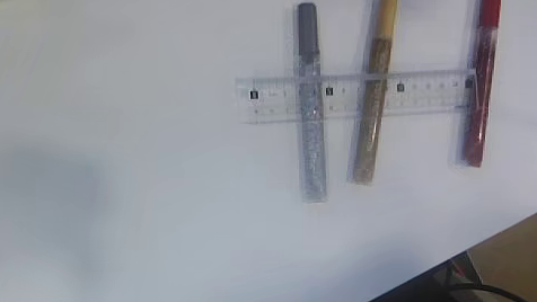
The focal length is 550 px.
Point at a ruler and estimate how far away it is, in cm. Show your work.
Pixel: (423, 91)
Endpoints: (355, 75), (357, 116)
Apparent size = sqrt((357 - 355)^2 + (116 - 75)^2) = 41 px
Real size ≈ 2.8 cm
Distance from the camera = focal length * real size / apparent size = 550 * 2.8 / 41 = 37.6 cm
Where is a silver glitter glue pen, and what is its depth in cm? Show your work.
Pixel: (314, 169)
Endpoints: (307, 3), (314, 201)
Apparent size = sqrt((314 - 307)^2 + (201 - 3)^2) = 198 px
Real size ≈ 13.0 cm
Distance from the camera = focal length * real size / apparent size = 550 * 13.0 / 198 = 36.1 cm
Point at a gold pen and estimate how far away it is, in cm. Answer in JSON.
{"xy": [381, 46], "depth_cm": 37.3}
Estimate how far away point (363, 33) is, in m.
0.382
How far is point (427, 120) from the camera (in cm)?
39.3
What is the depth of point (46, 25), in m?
0.342
